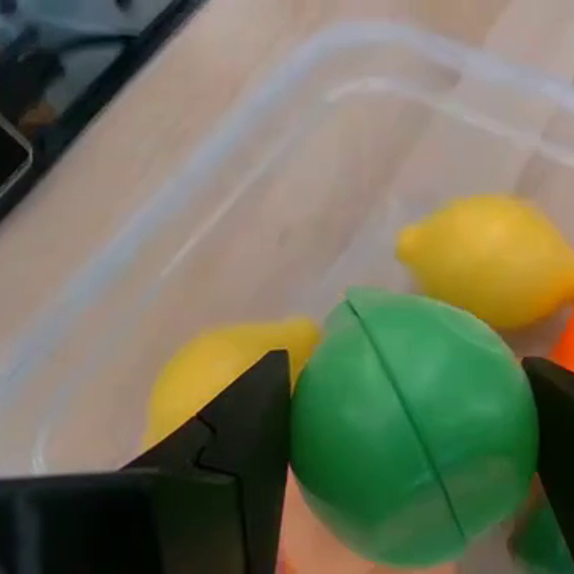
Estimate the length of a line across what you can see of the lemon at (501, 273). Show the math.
True size ≈ 4.7 cm
Endpoints: (449, 204), (537, 320)
Apparent size = sqrt((537 - 449)^2 + (320 - 204)^2) = 146 px
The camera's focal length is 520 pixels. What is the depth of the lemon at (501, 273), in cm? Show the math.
Distance = focal length * true size / apparent size = 520 * 4.7 / 146 = 16.7 cm
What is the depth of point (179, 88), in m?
0.255
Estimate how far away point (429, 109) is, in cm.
22.9
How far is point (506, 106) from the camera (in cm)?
22.5
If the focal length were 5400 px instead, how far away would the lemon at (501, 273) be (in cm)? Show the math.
Distance = focal length * true size / apparent size = 5400 * 4.7 / 146 = 173.8 cm
